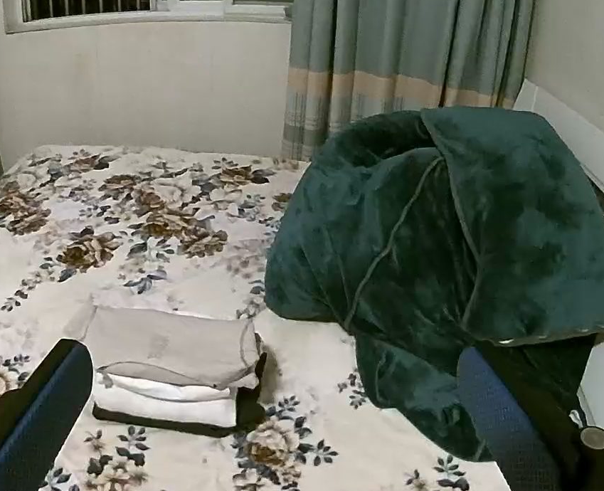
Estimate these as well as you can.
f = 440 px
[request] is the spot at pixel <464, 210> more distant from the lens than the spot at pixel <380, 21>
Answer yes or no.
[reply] no
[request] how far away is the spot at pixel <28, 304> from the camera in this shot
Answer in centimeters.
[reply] 94.6 centimeters
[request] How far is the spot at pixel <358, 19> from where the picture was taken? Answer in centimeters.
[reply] 149.8 centimeters
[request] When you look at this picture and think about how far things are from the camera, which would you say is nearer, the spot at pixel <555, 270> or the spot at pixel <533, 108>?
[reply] the spot at pixel <555, 270>
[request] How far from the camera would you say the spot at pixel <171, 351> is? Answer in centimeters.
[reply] 73.7 centimeters
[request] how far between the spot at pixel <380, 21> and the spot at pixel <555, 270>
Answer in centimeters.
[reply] 113.0 centimeters
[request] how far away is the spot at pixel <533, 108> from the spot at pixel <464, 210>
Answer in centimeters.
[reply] 78.8 centimeters
